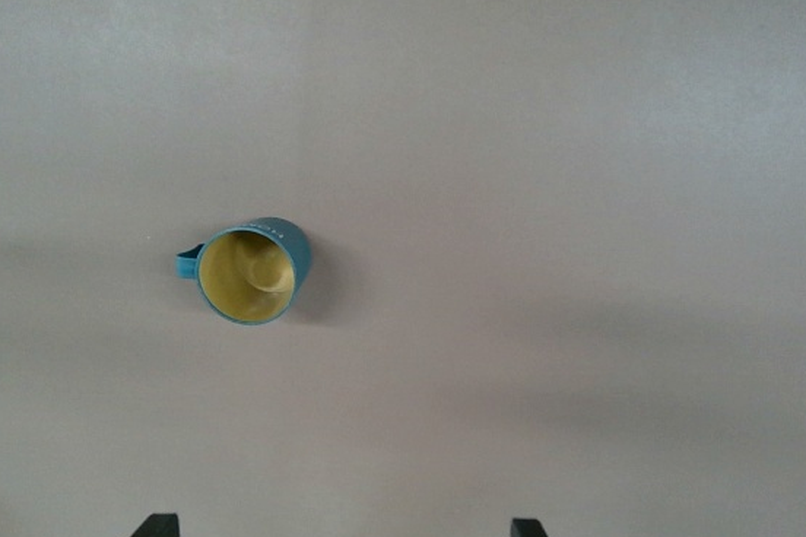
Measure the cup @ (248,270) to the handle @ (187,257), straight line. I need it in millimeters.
85

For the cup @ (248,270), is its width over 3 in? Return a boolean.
True

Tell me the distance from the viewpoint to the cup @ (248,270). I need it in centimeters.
55.6

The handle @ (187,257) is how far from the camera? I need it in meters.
0.478

